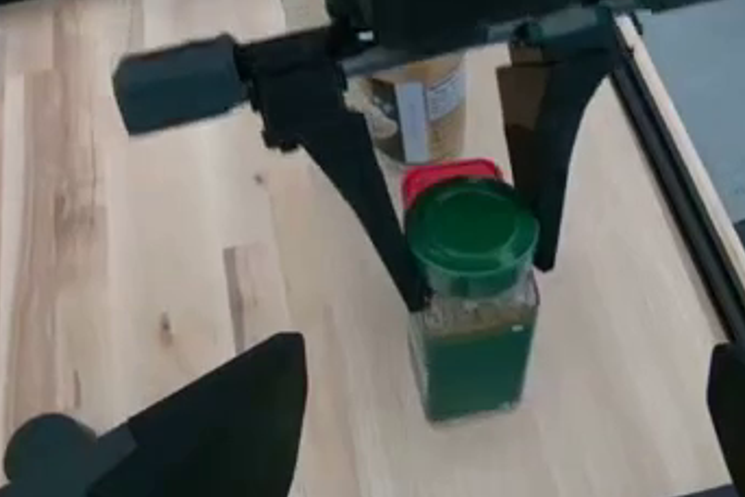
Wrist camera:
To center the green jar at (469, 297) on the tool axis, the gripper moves 0.3 cm to the left and 4.0 cm down.
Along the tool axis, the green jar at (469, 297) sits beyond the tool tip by 11.7 cm.
